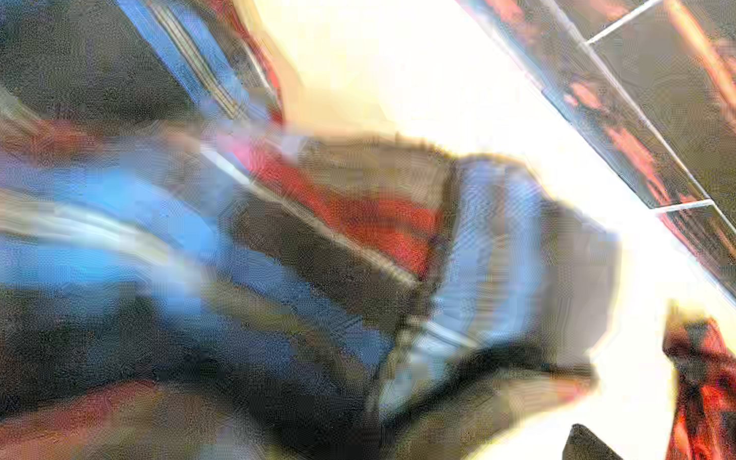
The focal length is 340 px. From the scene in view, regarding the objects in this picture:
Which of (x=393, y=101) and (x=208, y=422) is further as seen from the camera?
(x=393, y=101)

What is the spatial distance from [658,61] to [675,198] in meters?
0.171

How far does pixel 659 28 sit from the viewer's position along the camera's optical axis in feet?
0.762

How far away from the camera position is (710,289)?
42.7 centimetres

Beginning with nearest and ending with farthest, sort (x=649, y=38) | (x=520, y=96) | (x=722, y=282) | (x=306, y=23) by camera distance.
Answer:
(x=306, y=23), (x=649, y=38), (x=520, y=96), (x=722, y=282)

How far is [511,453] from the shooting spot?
0.228m

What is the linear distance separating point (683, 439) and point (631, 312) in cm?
13.0

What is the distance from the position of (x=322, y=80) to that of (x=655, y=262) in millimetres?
403

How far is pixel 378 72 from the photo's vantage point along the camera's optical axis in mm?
228

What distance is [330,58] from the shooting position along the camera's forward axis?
212 mm

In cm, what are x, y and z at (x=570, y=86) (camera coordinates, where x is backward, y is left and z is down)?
(-29.4, -17.7, -11.6)

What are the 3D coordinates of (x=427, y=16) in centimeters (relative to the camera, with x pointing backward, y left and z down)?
(-25.8, -4.5, -14.8)

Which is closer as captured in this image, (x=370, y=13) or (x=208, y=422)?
(x=208, y=422)

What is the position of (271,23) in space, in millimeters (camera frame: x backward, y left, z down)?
(-198, 53, -107)

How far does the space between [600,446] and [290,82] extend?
0.654 ft

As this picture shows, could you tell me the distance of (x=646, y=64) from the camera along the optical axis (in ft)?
0.837

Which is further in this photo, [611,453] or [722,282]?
[722,282]

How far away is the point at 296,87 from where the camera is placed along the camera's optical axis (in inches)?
7.81

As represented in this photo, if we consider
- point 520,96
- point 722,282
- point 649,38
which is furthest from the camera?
point 722,282

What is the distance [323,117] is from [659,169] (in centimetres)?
33.9

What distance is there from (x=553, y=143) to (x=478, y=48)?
107 mm

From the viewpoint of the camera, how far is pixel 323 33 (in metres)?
0.213

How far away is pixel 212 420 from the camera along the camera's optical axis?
0.093 meters
